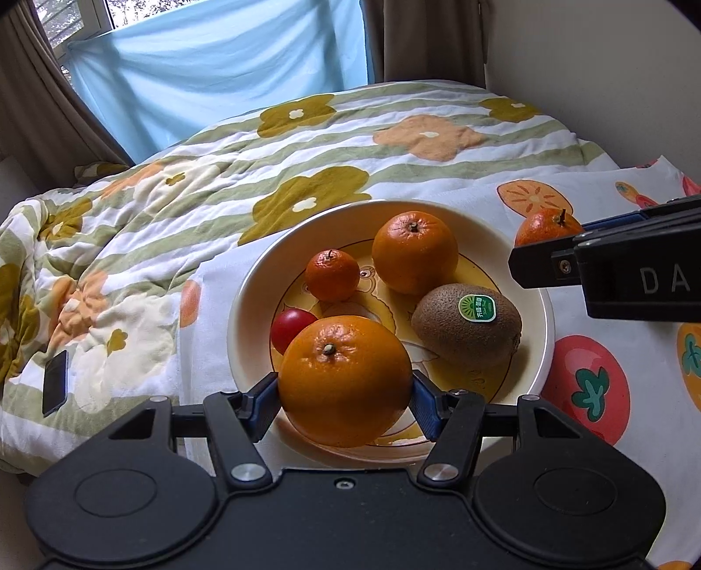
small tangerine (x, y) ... (331, 275)
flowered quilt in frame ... yes
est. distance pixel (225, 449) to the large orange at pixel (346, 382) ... 0.056 meters
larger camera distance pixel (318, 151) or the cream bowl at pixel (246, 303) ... pixel (318, 151)
